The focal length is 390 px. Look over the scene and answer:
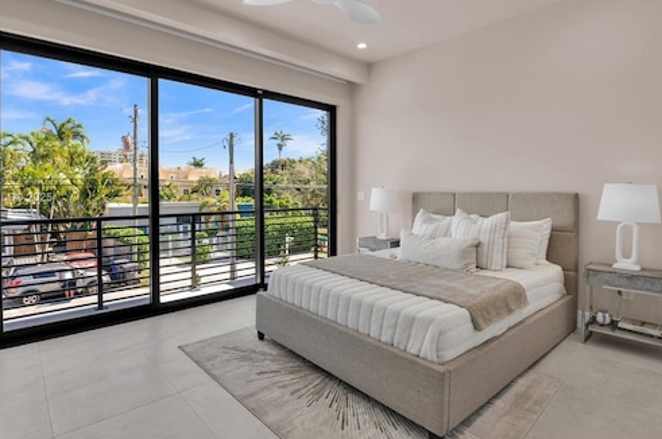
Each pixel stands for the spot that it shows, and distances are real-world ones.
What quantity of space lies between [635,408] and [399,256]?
1812 mm

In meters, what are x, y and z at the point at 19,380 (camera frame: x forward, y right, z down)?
(2.47, -2.03, 1.04)

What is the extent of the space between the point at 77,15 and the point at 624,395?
15.6ft

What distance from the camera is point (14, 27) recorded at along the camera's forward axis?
8.93 ft

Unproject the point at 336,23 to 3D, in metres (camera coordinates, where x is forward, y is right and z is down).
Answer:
(3.81, 0.05, -1.98)

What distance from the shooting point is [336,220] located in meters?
5.41

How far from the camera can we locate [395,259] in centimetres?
354

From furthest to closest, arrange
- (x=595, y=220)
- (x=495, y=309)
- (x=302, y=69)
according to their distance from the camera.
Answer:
(x=302, y=69) > (x=595, y=220) > (x=495, y=309)

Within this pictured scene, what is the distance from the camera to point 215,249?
14.4 ft

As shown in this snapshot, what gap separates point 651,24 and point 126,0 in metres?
4.17

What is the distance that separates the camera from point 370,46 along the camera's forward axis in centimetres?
447

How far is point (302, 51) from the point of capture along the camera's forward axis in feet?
14.1

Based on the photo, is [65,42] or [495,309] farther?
[65,42]

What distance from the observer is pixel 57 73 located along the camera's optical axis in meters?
3.14

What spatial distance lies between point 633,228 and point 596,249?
39 centimetres

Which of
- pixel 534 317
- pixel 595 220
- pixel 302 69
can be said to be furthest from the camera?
pixel 302 69

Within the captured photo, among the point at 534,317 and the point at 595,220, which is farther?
the point at 595,220

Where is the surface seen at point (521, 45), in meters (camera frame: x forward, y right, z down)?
(3.76, 1.83, -1.70)

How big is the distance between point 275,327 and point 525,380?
5.70ft

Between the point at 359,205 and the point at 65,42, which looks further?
the point at 359,205

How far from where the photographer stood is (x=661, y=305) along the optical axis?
3215 millimetres

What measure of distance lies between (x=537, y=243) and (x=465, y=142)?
1.36 meters

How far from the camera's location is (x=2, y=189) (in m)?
2.91
